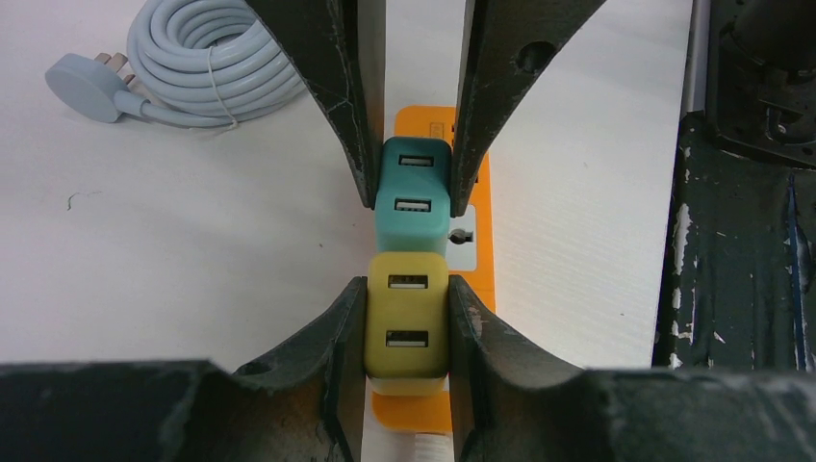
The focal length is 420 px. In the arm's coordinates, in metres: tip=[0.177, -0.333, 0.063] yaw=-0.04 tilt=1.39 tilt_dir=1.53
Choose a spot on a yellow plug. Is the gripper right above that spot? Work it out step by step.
Yellow plug: pixel (406, 308)
Spot straight below the gripper: (409, 284)
Gap right in the picture ≈ -0.001 m
Gap up in the picture ≈ -0.016 m
Picture right, in the arm's axes = (cos(yaw), sin(yaw)) = (cos(-0.04), sin(-0.04)) = (0.999, -0.040)
Picture up, in the arm's axes = (-sin(yaw), cos(yaw)) = (0.040, 0.999)
Move = gap right · picture right + gap up · picture up = -0.001 · (0.999, -0.040) + (-0.016) · (0.040, 0.999) = (-0.002, -0.016) m
Goal = tip + move = (0.177, -0.333) + (-0.002, -0.016) = (0.175, -0.349) m
Distance to move = √((-0.002)² + (-0.016)²) = 0.016 m
Lined up (within 0.02 m)? 0.016 < 0.02, so yes
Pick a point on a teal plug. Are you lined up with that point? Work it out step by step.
Teal plug: pixel (412, 207)
Spot straight below the gripper: (409, 284)
Gap right in the picture ≈ 0.000 m
Gap up in the picture ≈ 0.019 m
Picture right, in the arm's axes = (cos(yaw), sin(yaw)) = (cos(-0.04), sin(-0.04)) = (0.999, -0.040)
Picture up, in the arm's axes = (-sin(yaw), cos(yaw)) = (0.040, 0.999)
Move = gap right · picture right + gap up · picture up = 0.000 · (0.999, -0.040) + 0.019 · (0.040, 0.999) = (0.001, 0.019) m
Goal = tip + move = (0.177, -0.333) + (0.001, 0.019) = (0.178, -0.314) m
Distance to move = √(0.001² + 0.019²) = 0.019 m
Lined up (within 0.02 m)? 0.019 < 0.02, so yes
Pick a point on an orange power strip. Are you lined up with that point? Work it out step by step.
Orange power strip: pixel (418, 414)
Spot straight below the gripper: (409, 284)
Gap right in the picture ≈ 0.003 m
Gap up in the picture ≈ -0.041 m
Picture right, in the arm's axes = (cos(yaw), sin(yaw)) = (cos(-0.04), sin(-0.04)) = (0.999, -0.040)
Picture up, in the arm's axes = (-sin(yaw), cos(yaw)) = (0.040, 0.999)
Move = gap right · picture right + gap up · picture up = 0.003 · (0.999, -0.040) + (-0.041) · (0.040, 0.999) = (0.001, -0.041) m
Goal = tip + move = (0.177, -0.333) + (0.001, -0.041) = (0.178, -0.374) m
Distance to move = √(0.001² + (-0.041)²) = 0.041 m
Lined up (within 0.02 m)? 0.041 ≥ 0.02, so no
